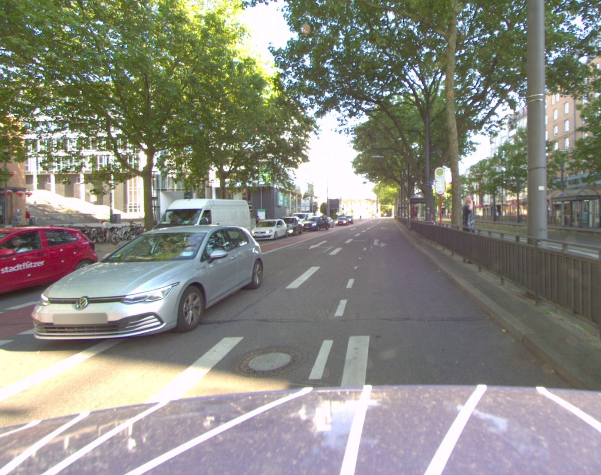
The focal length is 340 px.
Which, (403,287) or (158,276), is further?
(403,287)

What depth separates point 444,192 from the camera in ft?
51.3

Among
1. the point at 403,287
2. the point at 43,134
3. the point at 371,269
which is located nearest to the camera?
the point at 403,287

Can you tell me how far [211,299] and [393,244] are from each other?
13445 millimetres

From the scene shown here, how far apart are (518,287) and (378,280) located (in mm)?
3723

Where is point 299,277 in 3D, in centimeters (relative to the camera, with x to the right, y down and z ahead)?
(6, 108, 953)

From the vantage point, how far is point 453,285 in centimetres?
682

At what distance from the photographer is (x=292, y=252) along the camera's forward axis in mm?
16321

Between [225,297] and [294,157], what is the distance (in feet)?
94.6

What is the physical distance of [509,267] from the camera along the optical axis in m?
5.25

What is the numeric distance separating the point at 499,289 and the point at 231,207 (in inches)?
556

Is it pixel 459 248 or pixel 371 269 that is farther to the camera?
pixel 371 269

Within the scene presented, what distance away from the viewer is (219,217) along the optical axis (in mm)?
16544

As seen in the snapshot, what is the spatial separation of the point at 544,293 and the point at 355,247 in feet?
40.6

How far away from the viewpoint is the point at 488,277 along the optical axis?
6.35 m

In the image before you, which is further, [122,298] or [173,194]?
[173,194]

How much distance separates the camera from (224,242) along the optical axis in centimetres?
662

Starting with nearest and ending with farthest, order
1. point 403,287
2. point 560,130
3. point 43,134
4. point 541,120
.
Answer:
1. point 541,120
2. point 403,287
3. point 43,134
4. point 560,130

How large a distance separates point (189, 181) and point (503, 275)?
32.8 m

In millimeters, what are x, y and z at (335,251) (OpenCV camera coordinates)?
(1703, 638, 15845)

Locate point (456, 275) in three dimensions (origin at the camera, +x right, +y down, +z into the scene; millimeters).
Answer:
(3741, 934, 7605)

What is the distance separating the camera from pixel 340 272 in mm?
9826

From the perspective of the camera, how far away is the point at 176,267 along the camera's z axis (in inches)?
218
